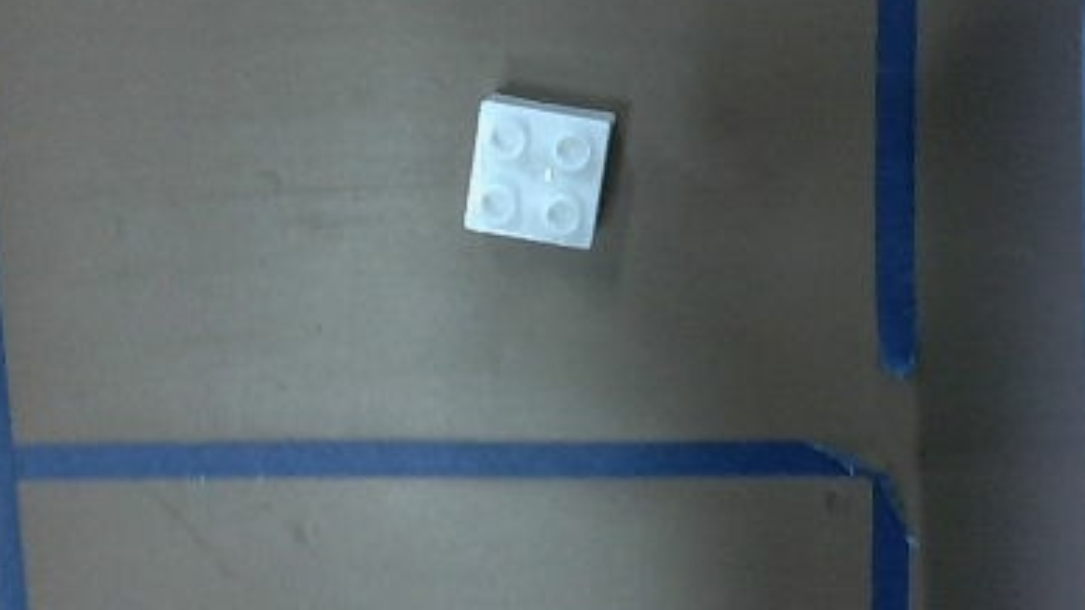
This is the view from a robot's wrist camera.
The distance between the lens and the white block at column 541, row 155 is 322 mm.
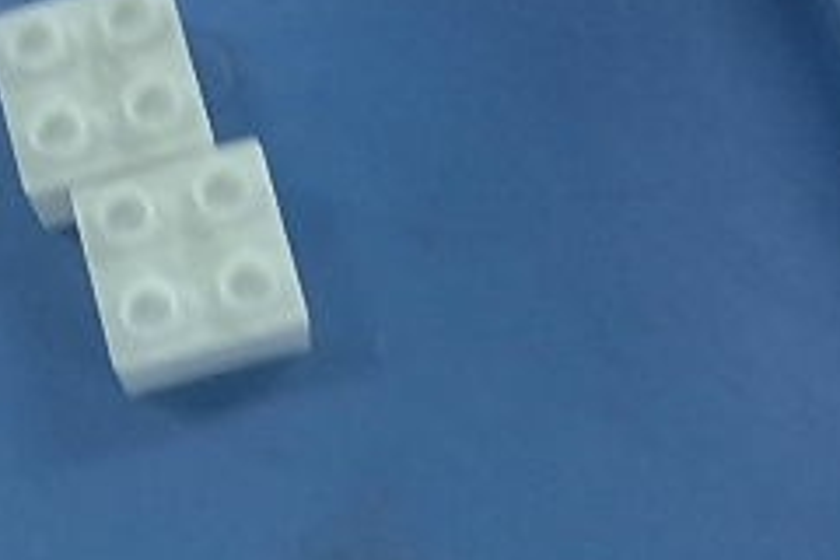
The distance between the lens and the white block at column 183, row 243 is 258 mm.
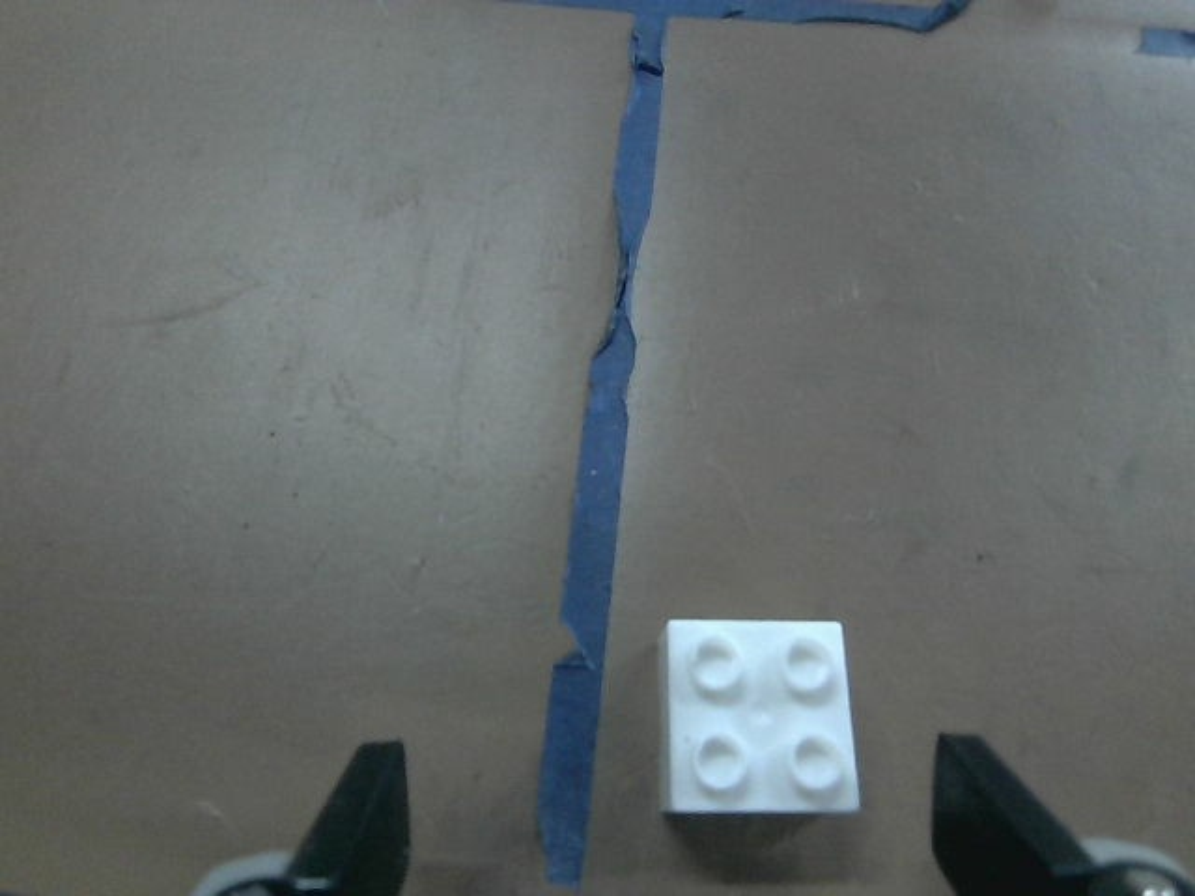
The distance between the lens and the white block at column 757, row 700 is 149 mm.
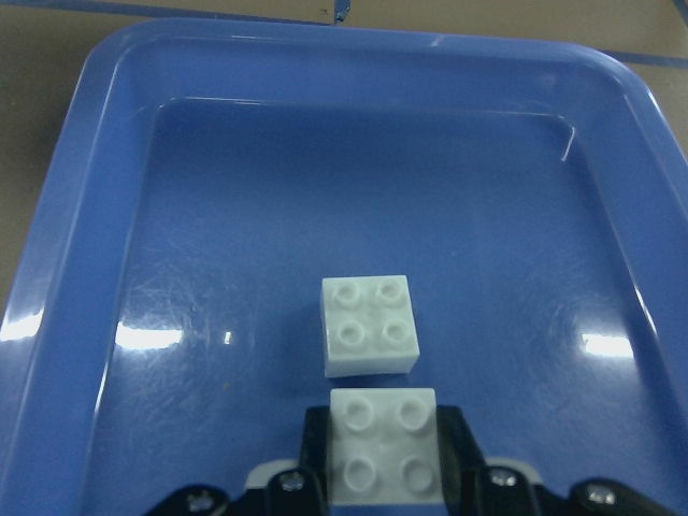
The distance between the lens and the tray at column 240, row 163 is 233 mm.
